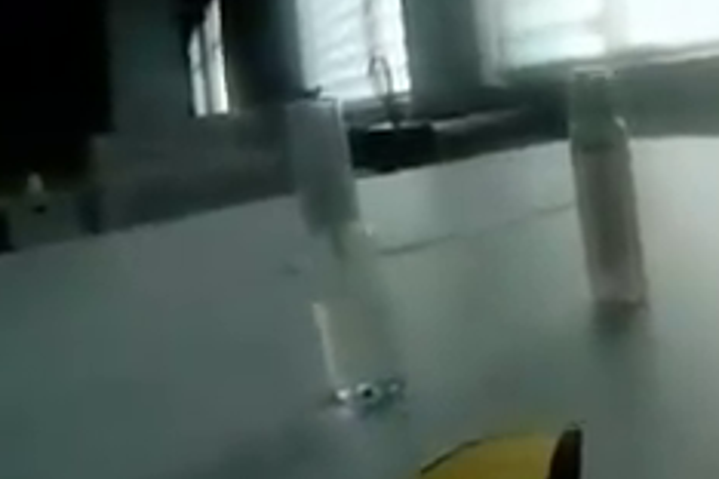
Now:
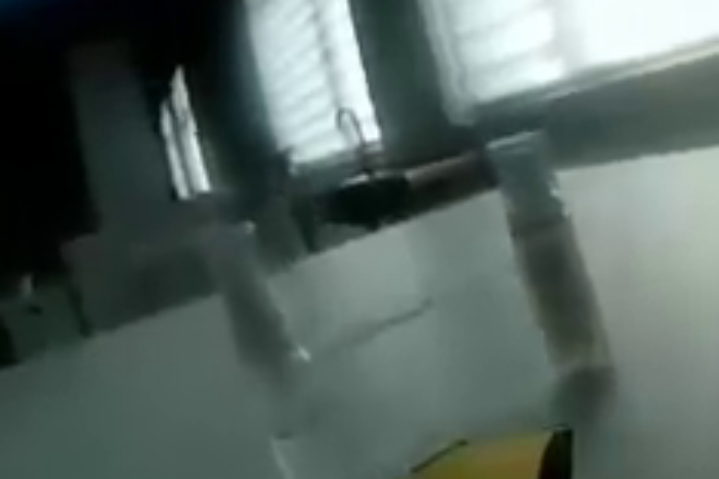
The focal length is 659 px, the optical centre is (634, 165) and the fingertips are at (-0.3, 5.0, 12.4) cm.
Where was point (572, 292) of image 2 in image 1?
[620, 218]
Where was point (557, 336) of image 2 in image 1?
[599, 256]
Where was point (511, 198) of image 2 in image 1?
[576, 120]
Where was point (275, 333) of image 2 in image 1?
[344, 201]
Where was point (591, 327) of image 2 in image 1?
[632, 255]
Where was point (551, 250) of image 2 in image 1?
[605, 173]
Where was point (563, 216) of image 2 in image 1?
[623, 144]
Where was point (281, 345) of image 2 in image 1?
[347, 214]
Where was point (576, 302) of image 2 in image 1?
[624, 226]
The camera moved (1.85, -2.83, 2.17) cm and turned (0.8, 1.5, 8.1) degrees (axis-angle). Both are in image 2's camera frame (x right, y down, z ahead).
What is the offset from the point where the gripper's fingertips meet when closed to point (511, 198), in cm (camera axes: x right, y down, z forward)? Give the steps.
Same point in image 1: (576, 120)
Lens distortion: small
With the camera's turn undone = (576, 120) rotated by (-0.8, -1.5, -8.1) degrees = (554, 139)
Shift in y = 139 - 198 = -59 px
Pixels from centre = 139 - 165 = -26 px
Depth = (focal length * move down - pixels from centre * move ahead) / shift = (659 * (-2.83) - (-26) * 2.17) / (-59) = (-1864.97 - (-56.42)) / (-59) = -1808.55 / (-59) = 30.7 cm
Right of the camera = (x - centre x) * depth / focal length = (511 - 634) * 30.7 / 659 = -5.7 cm
Down from the camera = (y - centre y) * depth / focal length = (198 - 165) * 30.7 / 659 = 1.5 cm
From the fingertips = (right, down, depth) - fingertips = (-5.7, 1.5, 30.7) - (-0.3, 5.0, 12.4) = (-5.4, -3.5, 18.3) cm
Between the fingers? no
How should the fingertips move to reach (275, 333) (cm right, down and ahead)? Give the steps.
Same point in image 1: (344, 201)
Lens distortion: too large to triangulate
Depth ≈ 21.5 cm
Right of the camera ≈ -13.5 cm
Down from the camera ≈ 6.3 cm
From the fingertips = (right, down, depth) - fingertips = (-13.5, 6.3, 21.5) - (-0.3, 5.0, 12.4) = (-13.2, 1.3, 9.1) cm
Between the fingers? no
